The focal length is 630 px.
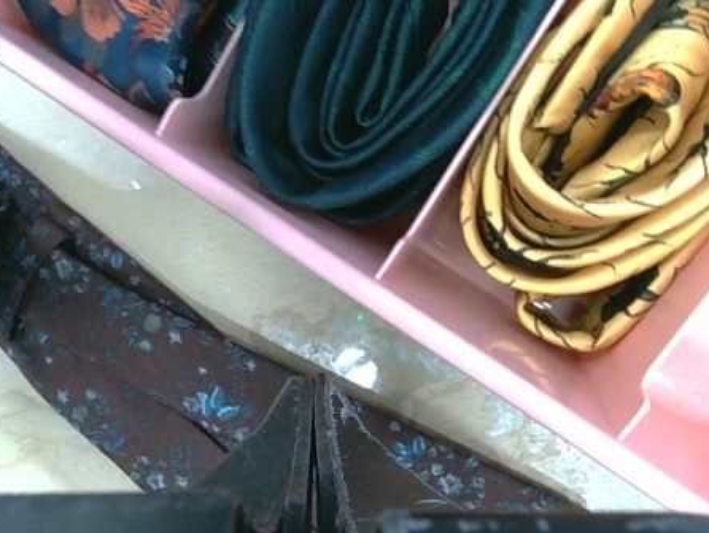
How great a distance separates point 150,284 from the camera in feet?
0.735

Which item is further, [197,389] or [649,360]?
[197,389]

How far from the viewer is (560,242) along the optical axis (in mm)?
149

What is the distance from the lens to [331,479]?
8.7cm

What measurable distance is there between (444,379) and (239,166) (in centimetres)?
10.3

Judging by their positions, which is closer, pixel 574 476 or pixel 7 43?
pixel 7 43

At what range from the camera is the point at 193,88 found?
0.475ft

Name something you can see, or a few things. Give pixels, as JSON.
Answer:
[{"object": "box", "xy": [433, 296]}]

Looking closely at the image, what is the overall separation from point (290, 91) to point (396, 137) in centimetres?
2.8

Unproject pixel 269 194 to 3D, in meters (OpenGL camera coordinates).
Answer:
(-0.020, 0.016, -0.145)

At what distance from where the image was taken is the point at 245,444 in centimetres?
10.0

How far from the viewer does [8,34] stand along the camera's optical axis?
0.148m

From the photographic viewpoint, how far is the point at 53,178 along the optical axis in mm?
234

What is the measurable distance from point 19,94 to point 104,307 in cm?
9.0

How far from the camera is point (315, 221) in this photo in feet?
0.476

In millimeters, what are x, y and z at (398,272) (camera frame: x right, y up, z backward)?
(10, -2, -145)

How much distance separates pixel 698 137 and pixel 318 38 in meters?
0.085

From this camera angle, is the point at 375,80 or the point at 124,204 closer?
the point at 375,80
